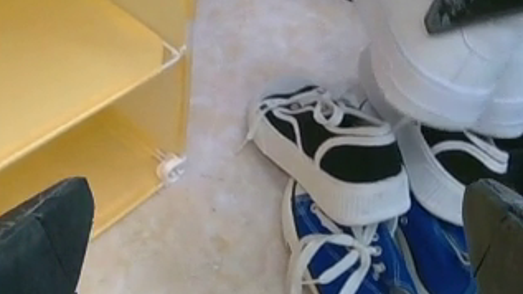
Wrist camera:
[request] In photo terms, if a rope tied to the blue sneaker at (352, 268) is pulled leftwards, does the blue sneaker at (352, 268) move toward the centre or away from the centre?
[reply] toward the centre
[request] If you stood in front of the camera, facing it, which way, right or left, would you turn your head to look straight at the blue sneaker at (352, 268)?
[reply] left
